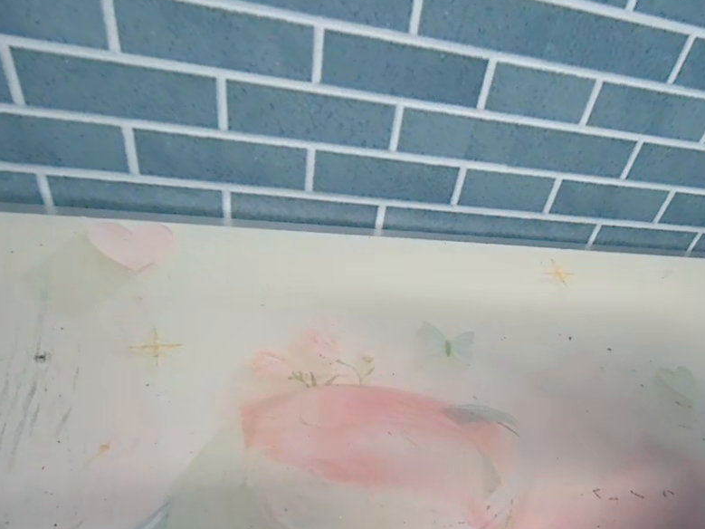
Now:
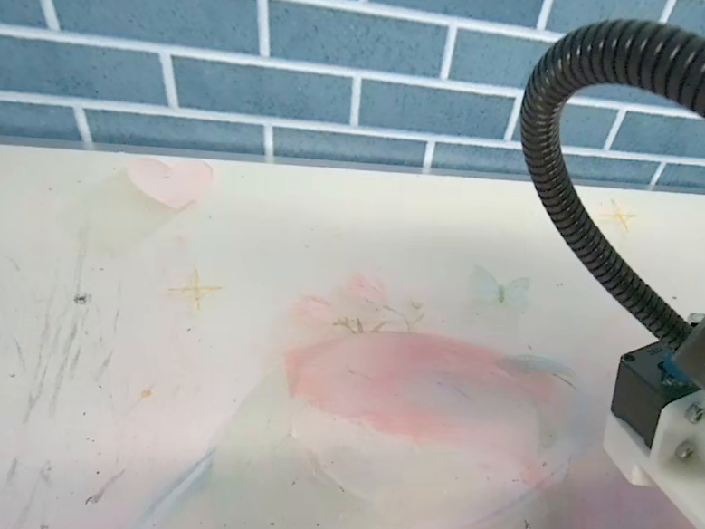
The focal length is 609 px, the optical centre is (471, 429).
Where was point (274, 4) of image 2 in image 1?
[232, 85]
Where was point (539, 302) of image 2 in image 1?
[484, 354]
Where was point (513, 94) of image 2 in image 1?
[458, 164]
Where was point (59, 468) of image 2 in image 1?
[16, 522]
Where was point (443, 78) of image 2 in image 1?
[391, 150]
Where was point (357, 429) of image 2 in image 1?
[310, 478]
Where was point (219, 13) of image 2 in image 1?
[179, 91]
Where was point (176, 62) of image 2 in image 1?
[138, 134]
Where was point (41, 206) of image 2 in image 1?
[2, 268]
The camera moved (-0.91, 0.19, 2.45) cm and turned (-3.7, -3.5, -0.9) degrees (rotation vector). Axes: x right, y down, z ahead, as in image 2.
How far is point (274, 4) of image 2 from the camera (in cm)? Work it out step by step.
In image 1: (232, 85)
Lens distortion: small, but non-square pixels can throw off triangulation
Depth by eye ≈ 37.7 cm
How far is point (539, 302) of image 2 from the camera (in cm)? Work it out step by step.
In image 1: (484, 354)
Lens distortion: small, but non-square pixels can throw off triangulation
Depth by eye ≈ 41.4 cm
